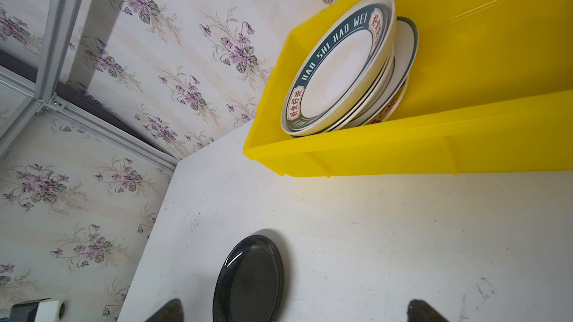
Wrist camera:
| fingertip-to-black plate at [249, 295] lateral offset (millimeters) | left by 62 |
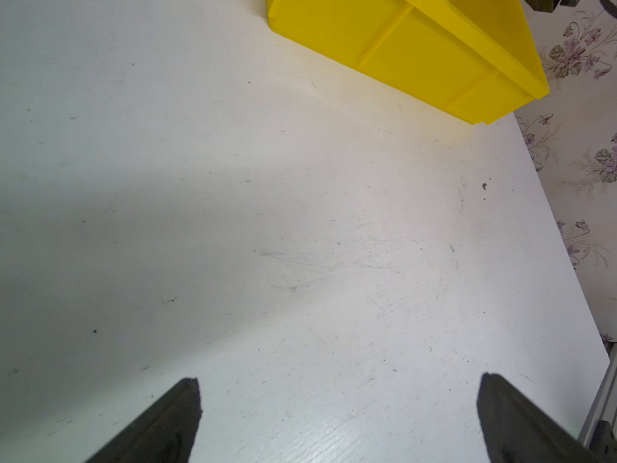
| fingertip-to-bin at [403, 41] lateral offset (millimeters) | right by 63 |
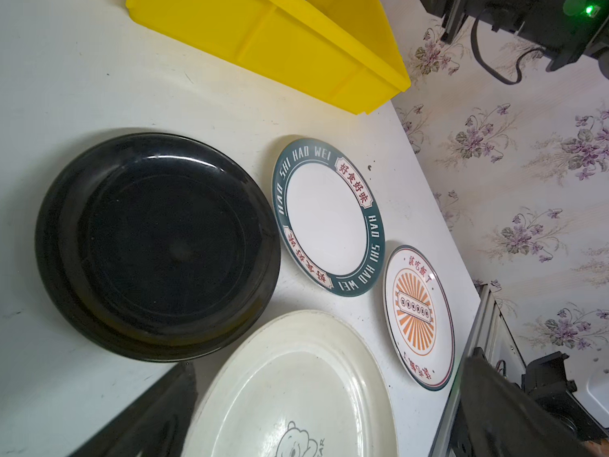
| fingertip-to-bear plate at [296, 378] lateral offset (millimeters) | left by 27 |
